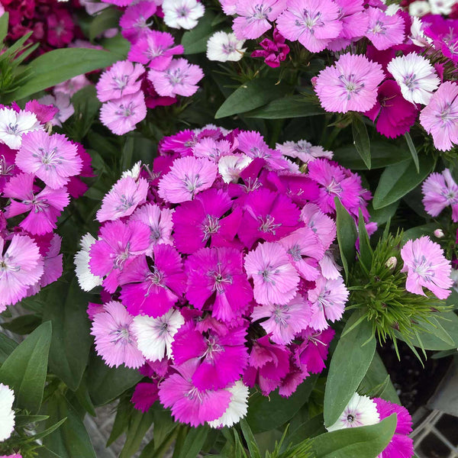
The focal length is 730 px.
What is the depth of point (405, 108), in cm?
29.4
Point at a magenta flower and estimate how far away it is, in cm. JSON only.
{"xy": [218, 282], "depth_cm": 25.3}
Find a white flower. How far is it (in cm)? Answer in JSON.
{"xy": [84, 265], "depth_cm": 28.4}
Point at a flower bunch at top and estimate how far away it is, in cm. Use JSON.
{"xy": [220, 270], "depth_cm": 25.3}
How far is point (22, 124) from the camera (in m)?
0.289
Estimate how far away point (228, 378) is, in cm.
25.5
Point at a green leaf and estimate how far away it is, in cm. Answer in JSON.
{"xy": [348, 367], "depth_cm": 28.4}
